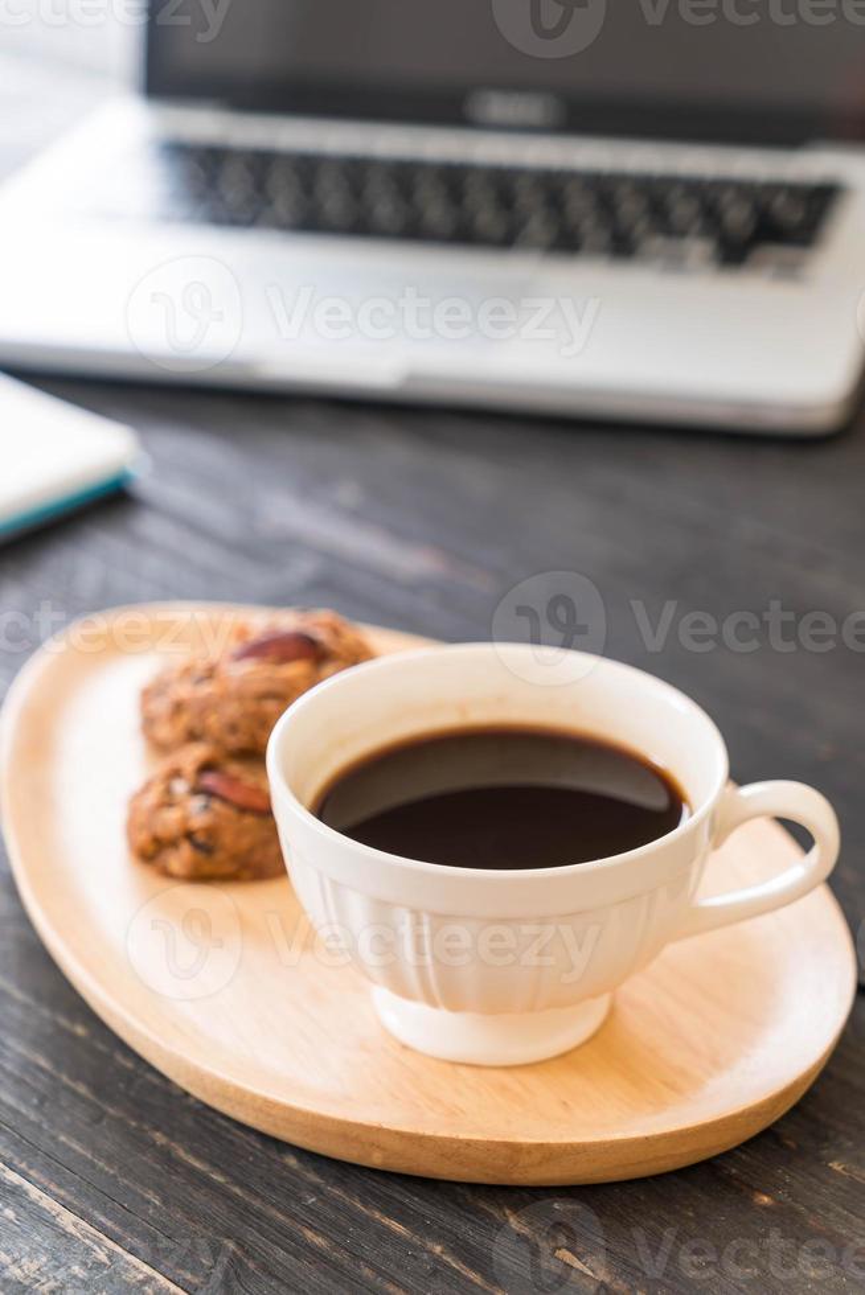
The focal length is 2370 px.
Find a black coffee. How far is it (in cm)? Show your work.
Pixel: (503, 800)
Edge pixels: (320, 800), (685, 800)
Size in the image = 685 - 320 = 365 px
Real size: about 7.6 cm
Depth = focal length * real size / size in the image = 2370 * 7.6 / 365 = 49.3 cm
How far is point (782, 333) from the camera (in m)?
0.770
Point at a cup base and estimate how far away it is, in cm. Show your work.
Pixel: (490, 1030)
Edge pixels: (381, 1022), (593, 1032)
Size in the image = sqrt((593 - 381)^2 + (1032 - 1022)^2) = 212 px
Real size: about 4.3 cm
Depth = focal length * real size / size in the image = 2370 * 4.3 / 212 = 48.1 cm
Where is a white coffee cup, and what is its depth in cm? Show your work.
Pixel: (529, 917)
Edge pixels: (283, 842), (831, 866)
Size in the image = sqrt((831 - 283)^2 + (866 - 842)^2) = 549 px
Real size: about 10.8 cm
Depth = focal length * real size / size in the image = 2370 * 10.8 / 549 = 46.6 cm
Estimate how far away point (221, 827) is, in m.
0.523
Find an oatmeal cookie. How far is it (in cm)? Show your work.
Pixel: (247, 679)
Edge pixels: (144, 732), (353, 627)
Size in the image = sqrt((353 - 144)^2 + (732 - 627)^2) = 234 px
Real size: about 5.5 cm
Depth = focal length * real size / size in the image = 2370 * 5.5 / 234 = 55.7 cm
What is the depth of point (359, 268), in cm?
81.7
